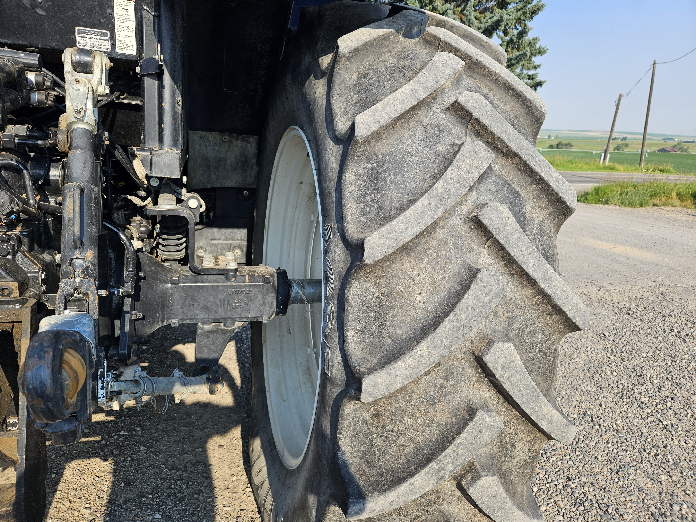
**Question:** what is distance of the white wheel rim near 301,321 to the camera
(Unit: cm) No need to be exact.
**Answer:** Approximately 211 centimeters.

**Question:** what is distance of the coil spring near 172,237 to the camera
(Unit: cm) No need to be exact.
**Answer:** Approximately 201 centimeters.

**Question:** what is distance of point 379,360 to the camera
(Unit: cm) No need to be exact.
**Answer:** Approximately 125 centimeters.

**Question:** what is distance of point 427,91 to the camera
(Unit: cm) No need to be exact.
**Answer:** Approximately 130 centimeters.

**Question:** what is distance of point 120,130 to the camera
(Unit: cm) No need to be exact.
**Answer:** Approximately 201 centimeters.

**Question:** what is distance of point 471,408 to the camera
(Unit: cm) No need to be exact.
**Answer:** Approximately 126 centimeters.

